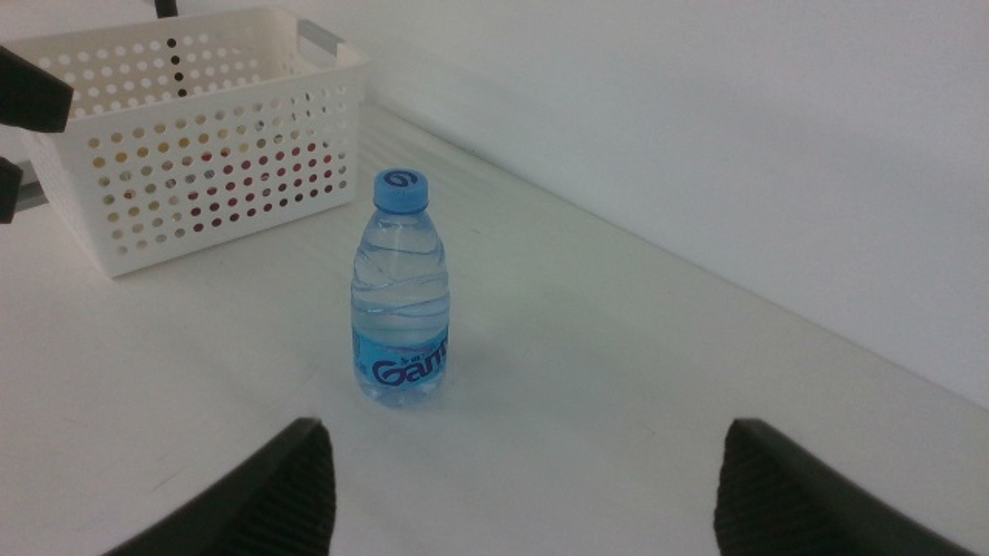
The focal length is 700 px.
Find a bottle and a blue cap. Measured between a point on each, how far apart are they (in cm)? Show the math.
Bottle: pixel (399, 291), depth ~ 42.6 cm
Blue cap: pixel (399, 183), depth ~ 40.7 cm
Gap across the image ~ 6.3 cm
Depth gap = 42.6 - 40.7 = 1.9 cm
Total distance = sqrt(gap across the image**2 + depth gap**2) = sqrt(6.3**2 + 1.9**2) = 6.6 cm
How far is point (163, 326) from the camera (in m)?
0.536
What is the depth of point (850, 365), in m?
0.568
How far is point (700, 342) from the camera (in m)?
0.576
